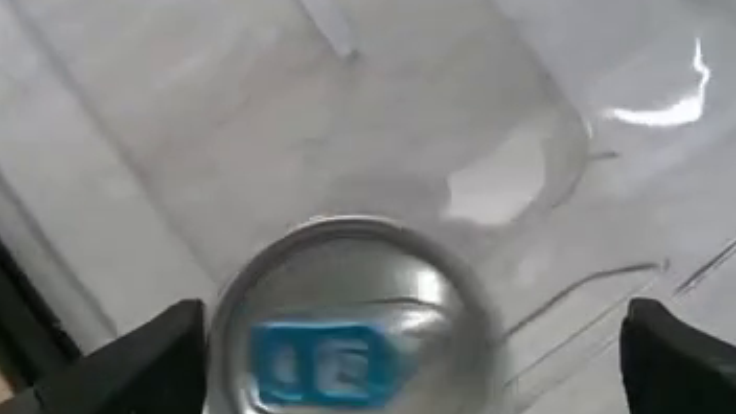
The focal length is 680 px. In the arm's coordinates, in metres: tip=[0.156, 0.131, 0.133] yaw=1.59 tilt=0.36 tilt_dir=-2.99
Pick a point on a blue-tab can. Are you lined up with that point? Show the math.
Blue-tab can: pixel (341, 369)
Spot straight below the gripper: (404, 275)
Error right in the image ≈ -0.024 m
Error up in the image ≈ -0.033 m
Image right, in the arm's axes = (cos(yaw), sin(yaw)) = (cos(1.59), sin(1.59)) = (-0.019, 1.000)
Image up, in the arm's axes = (-sin(yaw), cos(yaw)) = (-1.000, -0.019)
Move = error right · image right + error up · image up = -0.024 · (-0.019, 1.000) + (-0.033) · (-1.000, -0.019) = (0.033, -0.023) m
Target = tip + move = (0.156, 0.131) + (0.033, -0.023) = (0.189, 0.108) m
Length of the move = √(0.033² + (-0.023)²) = 0.040 m
Lined up (within 0.02 m)? 0.040 ≥ 0.02, so no
